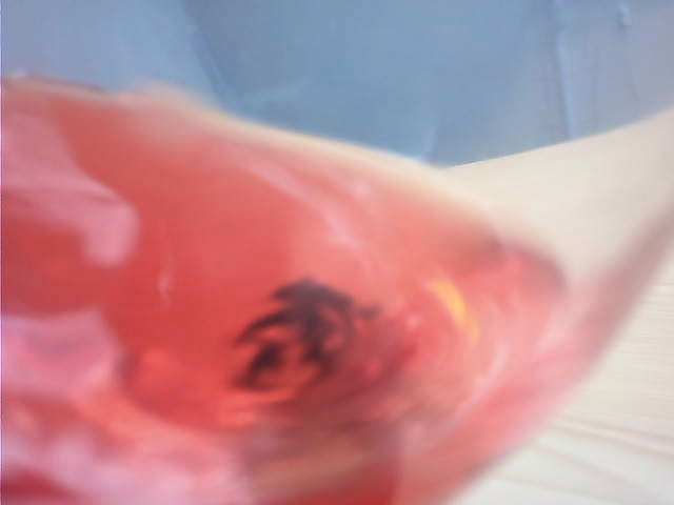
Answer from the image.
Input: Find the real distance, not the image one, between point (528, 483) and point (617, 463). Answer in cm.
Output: ~4.2 centimeters
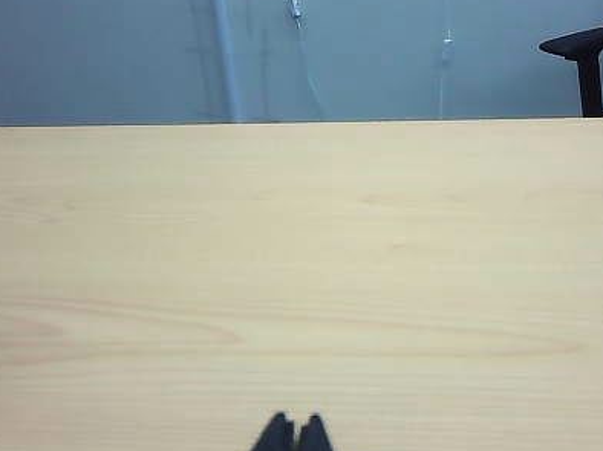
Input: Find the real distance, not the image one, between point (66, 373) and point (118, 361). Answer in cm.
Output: ~2.8 centimeters
